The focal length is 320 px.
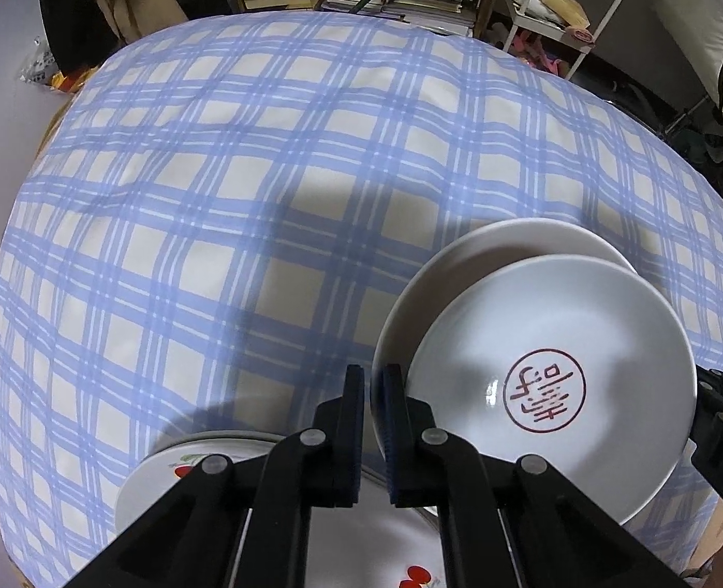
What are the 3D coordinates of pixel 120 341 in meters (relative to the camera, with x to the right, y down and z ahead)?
(-0.148, 0.029, 0.153)

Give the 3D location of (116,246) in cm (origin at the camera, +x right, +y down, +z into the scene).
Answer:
(-15.9, -3.0, 16.0)

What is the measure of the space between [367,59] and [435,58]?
54 mm

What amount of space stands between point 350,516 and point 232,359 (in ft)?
0.316

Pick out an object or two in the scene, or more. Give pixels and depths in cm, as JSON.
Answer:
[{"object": "cherry-print plate", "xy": [381, 568], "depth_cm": 12.3}, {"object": "blue checked tablecloth", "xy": [226, 204], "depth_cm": 16.6}, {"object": "outer white bowl", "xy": [490, 256], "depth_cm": 11.7}]

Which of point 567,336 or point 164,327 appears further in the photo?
point 164,327

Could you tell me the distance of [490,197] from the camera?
17.3 centimetres

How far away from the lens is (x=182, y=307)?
156 mm

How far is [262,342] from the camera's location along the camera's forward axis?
152 mm

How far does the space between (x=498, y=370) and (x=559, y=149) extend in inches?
6.68

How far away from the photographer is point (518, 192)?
174 millimetres

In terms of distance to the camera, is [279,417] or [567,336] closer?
[567,336]

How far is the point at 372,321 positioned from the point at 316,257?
0.042 metres

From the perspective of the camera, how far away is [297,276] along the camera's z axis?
157 mm

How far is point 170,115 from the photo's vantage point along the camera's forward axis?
7.37 inches

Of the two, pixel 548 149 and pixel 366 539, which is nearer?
pixel 366 539

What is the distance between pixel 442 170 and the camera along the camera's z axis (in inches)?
6.92

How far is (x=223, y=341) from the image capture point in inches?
5.97
